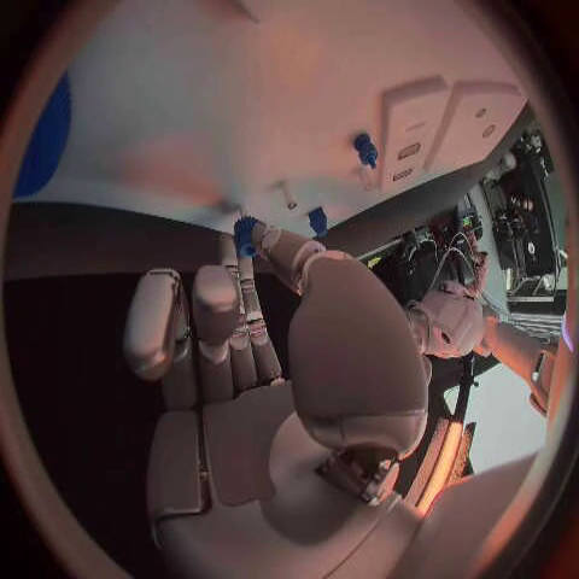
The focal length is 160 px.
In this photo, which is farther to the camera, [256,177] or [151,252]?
[151,252]

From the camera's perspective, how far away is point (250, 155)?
0.292ft

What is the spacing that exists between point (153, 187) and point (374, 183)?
0.685 ft

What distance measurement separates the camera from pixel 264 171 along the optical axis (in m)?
0.108

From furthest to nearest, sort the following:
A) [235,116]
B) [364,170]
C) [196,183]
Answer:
[364,170] > [196,183] > [235,116]

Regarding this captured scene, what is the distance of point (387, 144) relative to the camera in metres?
0.092

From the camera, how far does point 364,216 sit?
25.1 centimetres

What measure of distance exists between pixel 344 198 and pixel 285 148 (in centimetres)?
11.0

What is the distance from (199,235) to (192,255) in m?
0.045

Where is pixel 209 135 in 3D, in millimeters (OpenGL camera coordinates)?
(-40, 66, -66)

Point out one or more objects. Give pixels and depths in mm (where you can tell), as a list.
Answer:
- board (182, 121)
- blue stud (366, 147): 94 mm

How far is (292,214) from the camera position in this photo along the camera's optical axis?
178 mm

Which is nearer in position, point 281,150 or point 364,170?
point 281,150

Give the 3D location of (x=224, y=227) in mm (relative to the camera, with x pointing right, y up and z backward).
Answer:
(-62, 51, -156)

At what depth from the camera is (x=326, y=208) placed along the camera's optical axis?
18.8 cm

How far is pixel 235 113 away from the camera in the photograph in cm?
6.1

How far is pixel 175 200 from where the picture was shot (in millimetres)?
96

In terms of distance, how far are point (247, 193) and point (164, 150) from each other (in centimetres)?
7.2
